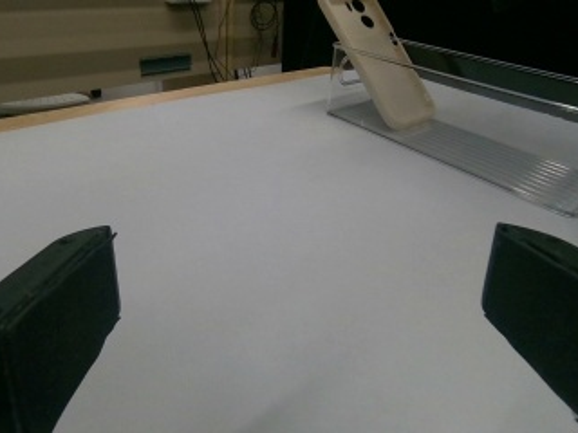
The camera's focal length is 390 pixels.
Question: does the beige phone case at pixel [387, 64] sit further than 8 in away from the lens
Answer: Yes

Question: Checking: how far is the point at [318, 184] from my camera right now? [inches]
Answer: 12.0 in

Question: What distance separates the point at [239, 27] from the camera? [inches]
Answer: 62.4 in

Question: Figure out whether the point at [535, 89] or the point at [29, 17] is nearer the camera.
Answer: The point at [535, 89]

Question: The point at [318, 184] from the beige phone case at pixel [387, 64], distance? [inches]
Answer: 7.4 in

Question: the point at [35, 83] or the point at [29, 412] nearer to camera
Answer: The point at [29, 412]

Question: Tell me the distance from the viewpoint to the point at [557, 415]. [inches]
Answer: 6.5 in

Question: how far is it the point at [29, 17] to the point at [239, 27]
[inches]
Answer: 30.0 in

